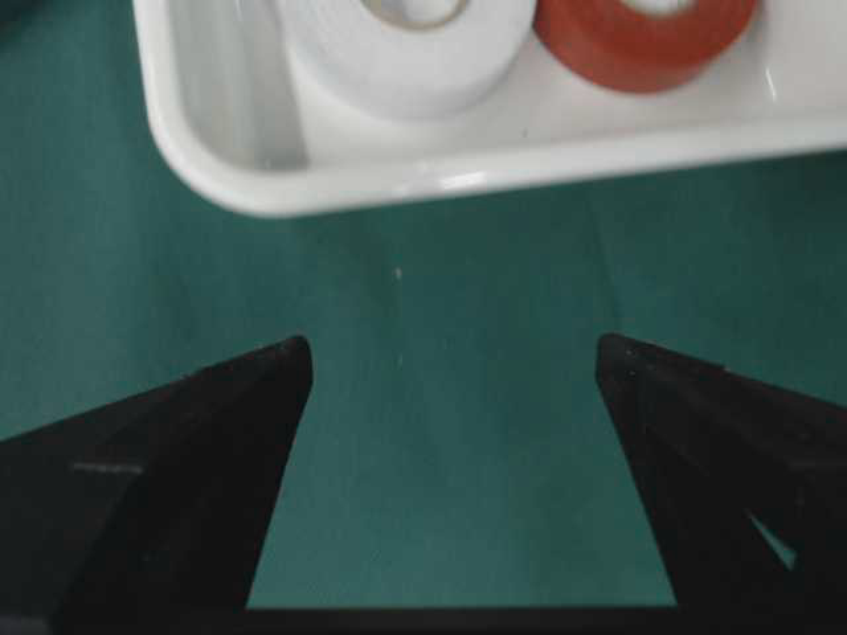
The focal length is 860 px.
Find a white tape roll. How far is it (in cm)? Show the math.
Position in the image: (404, 58)
Edge pixels: (299, 58), (514, 58)
Size in the image = 514 - 299 = 215 px
Physical size ≈ 6.7 cm
Distance from the camera = focal length * physical size / size in the image = 860 * 6.7 / 215 = 26.8 cm
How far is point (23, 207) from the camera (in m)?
0.249
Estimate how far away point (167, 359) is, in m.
0.246
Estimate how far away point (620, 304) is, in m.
0.271
